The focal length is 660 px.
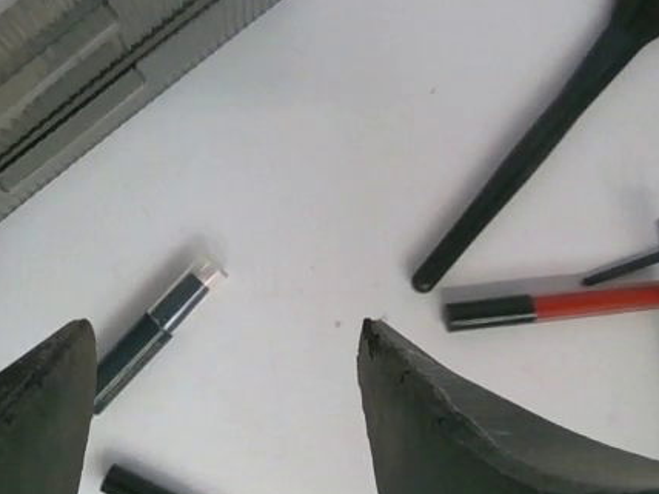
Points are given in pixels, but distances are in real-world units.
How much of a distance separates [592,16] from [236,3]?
17.2 cm

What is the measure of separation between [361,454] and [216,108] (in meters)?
0.17

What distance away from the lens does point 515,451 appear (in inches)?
3.11

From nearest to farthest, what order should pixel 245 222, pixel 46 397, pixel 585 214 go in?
pixel 46 397, pixel 245 222, pixel 585 214

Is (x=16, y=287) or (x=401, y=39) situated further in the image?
(x=401, y=39)

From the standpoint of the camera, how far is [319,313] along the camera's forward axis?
12.08 inches

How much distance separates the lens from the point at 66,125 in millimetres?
243

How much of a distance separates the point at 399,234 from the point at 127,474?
165 millimetres

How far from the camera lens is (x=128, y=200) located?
29.7 centimetres

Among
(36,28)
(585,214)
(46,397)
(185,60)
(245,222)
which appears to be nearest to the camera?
(46,397)

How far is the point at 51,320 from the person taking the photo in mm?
289

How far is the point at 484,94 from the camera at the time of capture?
323 mm

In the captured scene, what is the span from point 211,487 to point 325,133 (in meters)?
0.17

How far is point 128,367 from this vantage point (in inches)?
11.04

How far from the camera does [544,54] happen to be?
328mm

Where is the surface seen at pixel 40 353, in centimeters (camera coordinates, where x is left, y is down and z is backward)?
(5.3, 2.0, -11.5)

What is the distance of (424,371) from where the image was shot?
11.2 cm

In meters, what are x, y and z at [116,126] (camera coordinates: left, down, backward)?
(0.096, -0.054, -0.286)

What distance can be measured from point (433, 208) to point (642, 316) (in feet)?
0.36

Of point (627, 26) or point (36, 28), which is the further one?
point (627, 26)

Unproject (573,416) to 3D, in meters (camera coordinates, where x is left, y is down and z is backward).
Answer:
(-0.110, 0.078, -0.321)

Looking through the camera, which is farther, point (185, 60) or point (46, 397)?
point (185, 60)

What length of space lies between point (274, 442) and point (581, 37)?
9.34 inches
